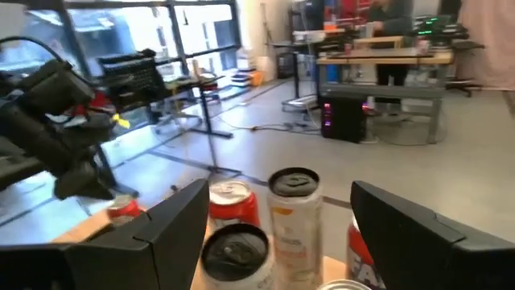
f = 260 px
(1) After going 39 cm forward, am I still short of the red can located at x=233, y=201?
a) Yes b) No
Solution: b) No
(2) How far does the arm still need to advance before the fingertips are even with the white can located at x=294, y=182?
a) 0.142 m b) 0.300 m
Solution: a) 0.142 m
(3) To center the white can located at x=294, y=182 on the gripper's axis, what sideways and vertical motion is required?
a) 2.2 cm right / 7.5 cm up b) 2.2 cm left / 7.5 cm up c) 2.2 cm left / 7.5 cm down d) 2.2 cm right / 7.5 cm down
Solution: d) 2.2 cm right / 7.5 cm down
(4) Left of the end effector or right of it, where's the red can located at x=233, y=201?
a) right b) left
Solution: b) left
